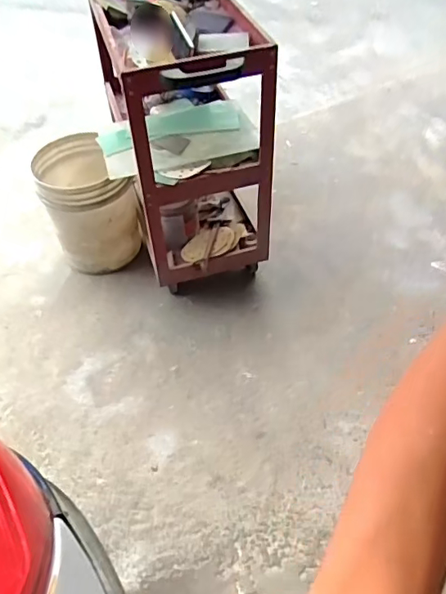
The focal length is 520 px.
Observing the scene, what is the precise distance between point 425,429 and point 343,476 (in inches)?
38.19

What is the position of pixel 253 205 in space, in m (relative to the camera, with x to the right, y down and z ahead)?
(0.082, -0.248, 1.410)

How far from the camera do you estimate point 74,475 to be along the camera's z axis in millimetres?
1216

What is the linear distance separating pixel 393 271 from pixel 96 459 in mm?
1005

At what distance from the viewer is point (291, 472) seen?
1217mm

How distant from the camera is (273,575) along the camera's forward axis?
3.558 ft

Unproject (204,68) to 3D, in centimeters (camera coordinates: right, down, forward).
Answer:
(-3.5, -44.2, 99.8)

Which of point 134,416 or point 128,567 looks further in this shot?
point 134,416

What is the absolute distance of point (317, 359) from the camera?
140.2cm

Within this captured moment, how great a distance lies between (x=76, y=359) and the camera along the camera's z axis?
4.709ft

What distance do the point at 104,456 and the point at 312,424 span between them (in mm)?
507

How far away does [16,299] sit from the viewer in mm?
1557

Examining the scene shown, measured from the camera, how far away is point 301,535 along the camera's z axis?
1127 mm

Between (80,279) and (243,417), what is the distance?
26.65 inches

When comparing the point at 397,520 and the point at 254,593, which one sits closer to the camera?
the point at 397,520

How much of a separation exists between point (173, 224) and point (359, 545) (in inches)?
51.65

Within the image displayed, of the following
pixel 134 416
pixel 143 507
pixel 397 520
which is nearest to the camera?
pixel 397 520

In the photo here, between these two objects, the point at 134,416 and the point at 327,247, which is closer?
the point at 134,416

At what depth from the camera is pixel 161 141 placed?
1.332 meters

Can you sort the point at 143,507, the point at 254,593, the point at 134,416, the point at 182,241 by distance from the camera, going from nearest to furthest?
the point at 254,593 → the point at 143,507 → the point at 134,416 → the point at 182,241

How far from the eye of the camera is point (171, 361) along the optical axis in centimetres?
140.5

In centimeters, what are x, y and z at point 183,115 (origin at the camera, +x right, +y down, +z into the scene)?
(-10.6, -49.0, 139.6)

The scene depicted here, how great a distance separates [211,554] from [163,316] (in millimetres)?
646
